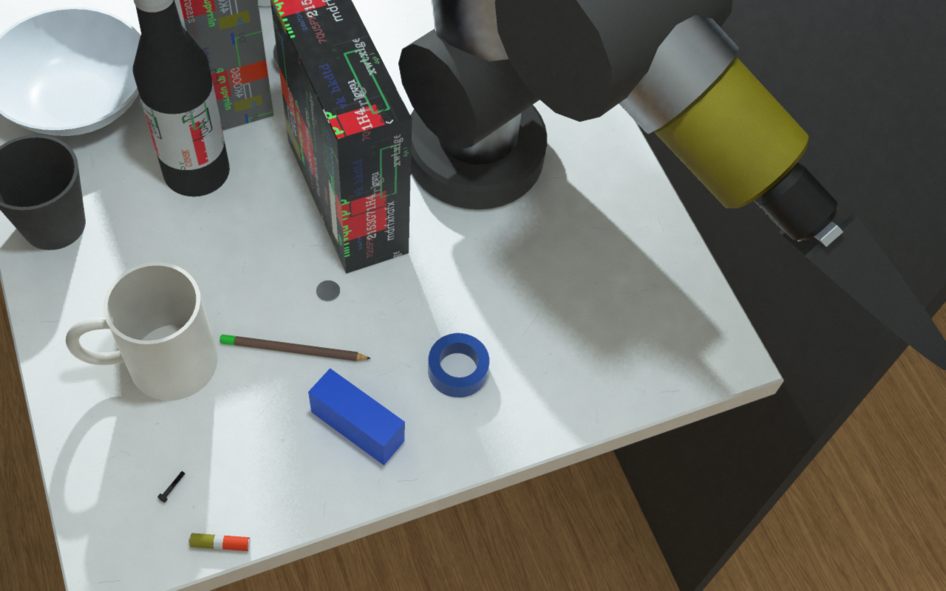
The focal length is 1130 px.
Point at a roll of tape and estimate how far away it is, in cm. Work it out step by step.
Position in the image: (462, 347)
Edges: (458, 333), (458, 397)
Apparent span = 397 - 333 = 64 px
Real span ~ 5.4 cm
Depth = focal length * real span / apparent span = 1130 * 5.4 / 64 = 95.3 cm
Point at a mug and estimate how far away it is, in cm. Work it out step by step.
Position in the image: (151, 316)
Edges: (104, 300), (216, 359)
Apparent span = sqrt((216 - 104)**2 + (359 - 300)**2) = 127 px
Real span ~ 10.4 cm
Depth = focal length * real span / apparent span = 1130 * 10.4 / 127 = 92.5 cm
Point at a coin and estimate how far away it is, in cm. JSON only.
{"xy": [328, 290], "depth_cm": 96.9}
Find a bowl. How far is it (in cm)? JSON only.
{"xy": [67, 70], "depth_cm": 107.1}
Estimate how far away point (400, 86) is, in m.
1.09
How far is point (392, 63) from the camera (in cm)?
110.7
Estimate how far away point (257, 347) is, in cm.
93.4
